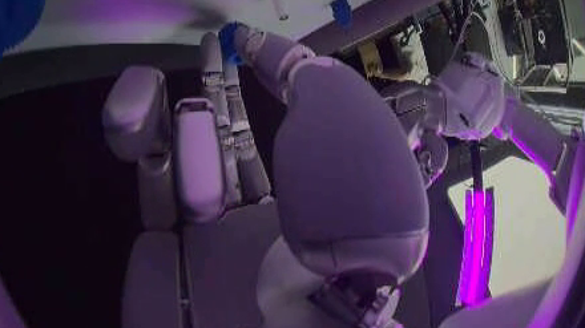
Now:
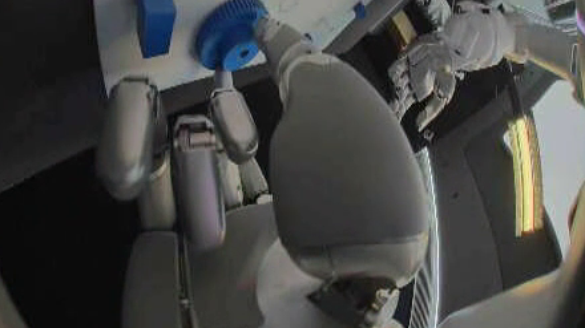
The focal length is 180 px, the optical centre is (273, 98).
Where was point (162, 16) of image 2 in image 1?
moved
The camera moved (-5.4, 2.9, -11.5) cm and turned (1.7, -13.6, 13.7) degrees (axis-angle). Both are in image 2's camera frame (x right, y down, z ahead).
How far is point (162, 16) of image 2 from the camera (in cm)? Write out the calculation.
Same point in image 1: it moved, so can't triangulate
Depth by eye ≈ 5.8 cm
